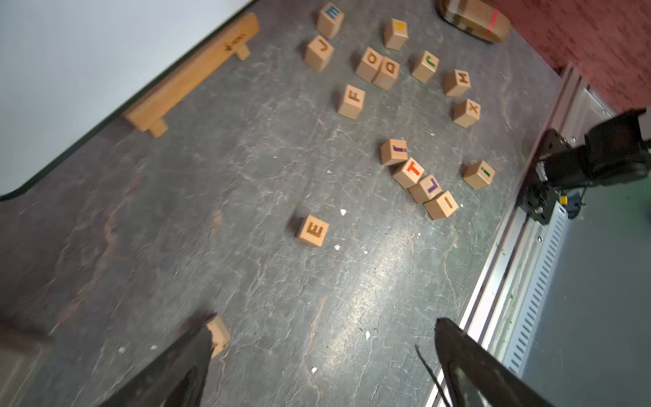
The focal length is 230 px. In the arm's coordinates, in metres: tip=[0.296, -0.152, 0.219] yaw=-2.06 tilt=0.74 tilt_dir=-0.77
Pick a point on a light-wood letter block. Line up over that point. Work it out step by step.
Light-wood letter block: pixel (313, 232)
Spot straight below the gripper: (283, 283)
Offset right in the image ≈ 0.031 m
Offset up in the image ≈ 0.059 m
Image right, in the arm's axes = (cos(yaw), sin(yaw)) = (cos(-2.06), sin(-2.06)) = (-0.470, -0.883)
Image up, in the arm's axes = (-sin(yaw), cos(yaw)) = (0.883, -0.470)
Move = offset right × image right + offset up × image up = 0.031 × (-0.470, -0.883) + 0.059 × (0.883, -0.470) = (0.038, -0.055) m
Target = tip + move = (0.296, -0.152) + (0.038, -0.055) = (0.334, -0.207) m
Distance to move = √(0.038² + (-0.055)²) = 0.067 m
Lined up before moving (within 0.02 m)? 0.067 ≥ 0.02, so no
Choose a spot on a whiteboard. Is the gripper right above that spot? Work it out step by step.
Whiteboard: pixel (84, 51)
Spot straight below the gripper: (283, 283)
Offset right in the image ≈ -0.185 m
Offset up in the image ≈ 0.189 m
Image right, in the arm's axes = (cos(yaw), sin(yaw)) = (cos(-2.06), sin(-2.06)) = (-0.470, -0.883)
Image up, in the arm's axes = (-sin(yaw), cos(yaw)) = (0.883, -0.470)
Move = offset right × image right + offset up × image up = -0.185 × (-0.470, -0.883) + 0.189 × (0.883, -0.470) = (0.254, 0.075) m
Target = tip + move = (0.296, -0.152) + (0.254, 0.075) = (0.550, -0.077) m
Distance to move = √(0.254² + 0.075²) = 0.265 m
Lined up (within 0.02 m)? 0.265 ≥ 0.02, so no
